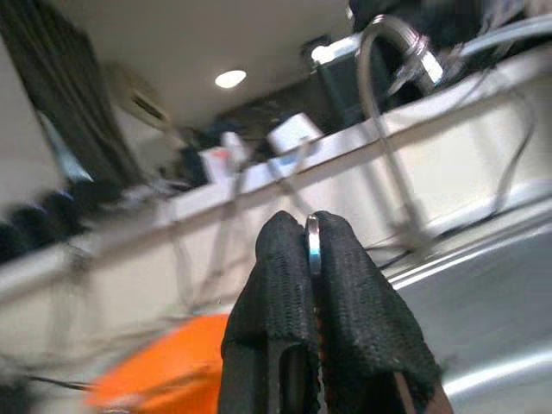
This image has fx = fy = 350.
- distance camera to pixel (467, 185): 61 centimetres
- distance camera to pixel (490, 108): 59 centimetres
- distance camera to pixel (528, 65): 57 centimetres
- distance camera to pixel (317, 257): 8 centimetres
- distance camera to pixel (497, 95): 59 centimetres
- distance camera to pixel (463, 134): 60 centimetres
